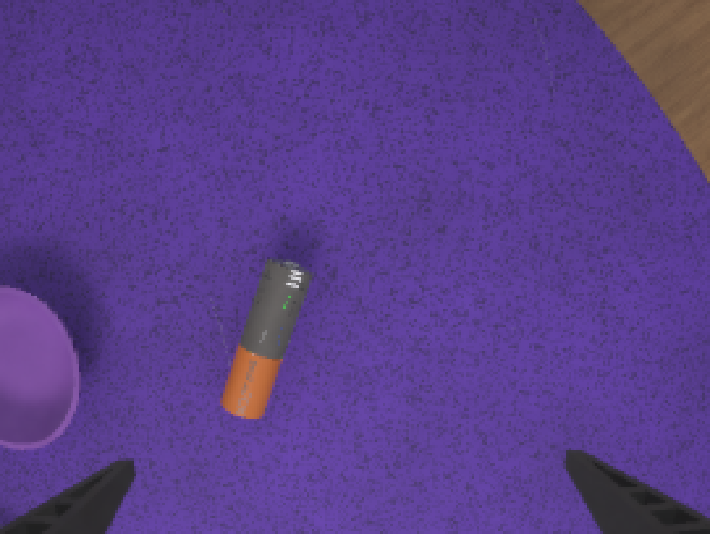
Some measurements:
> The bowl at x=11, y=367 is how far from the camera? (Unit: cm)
26.2 centimetres
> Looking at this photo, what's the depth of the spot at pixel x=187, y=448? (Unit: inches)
10.6 inches
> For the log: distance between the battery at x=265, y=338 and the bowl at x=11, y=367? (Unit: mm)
143 millimetres
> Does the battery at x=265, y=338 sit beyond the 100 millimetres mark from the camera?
yes
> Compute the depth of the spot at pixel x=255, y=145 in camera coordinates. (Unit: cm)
25.6 centimetres
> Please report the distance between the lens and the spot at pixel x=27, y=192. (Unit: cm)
25.8 centimetres
